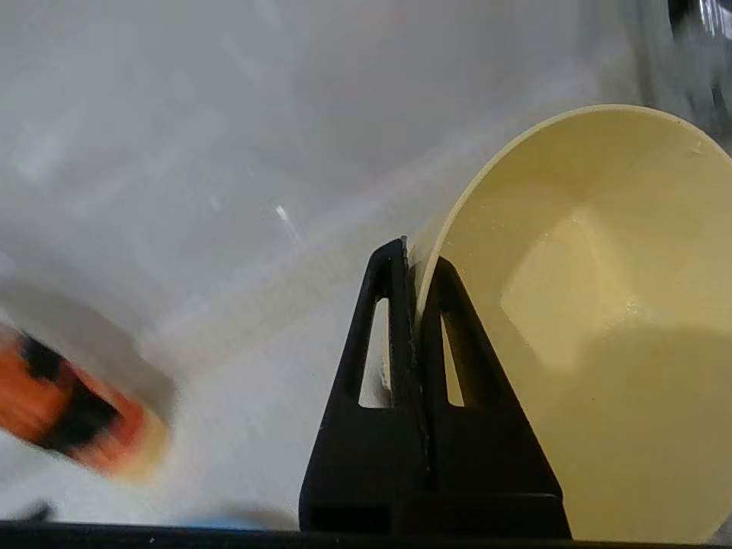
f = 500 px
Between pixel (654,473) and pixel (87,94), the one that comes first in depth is pixel (654,473).
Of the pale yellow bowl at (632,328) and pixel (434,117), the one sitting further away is pixel (434,117).
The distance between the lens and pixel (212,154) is 33.0 cm.
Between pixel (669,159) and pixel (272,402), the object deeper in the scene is pixel (272,402).
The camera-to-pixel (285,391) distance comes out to 36.3 cm.
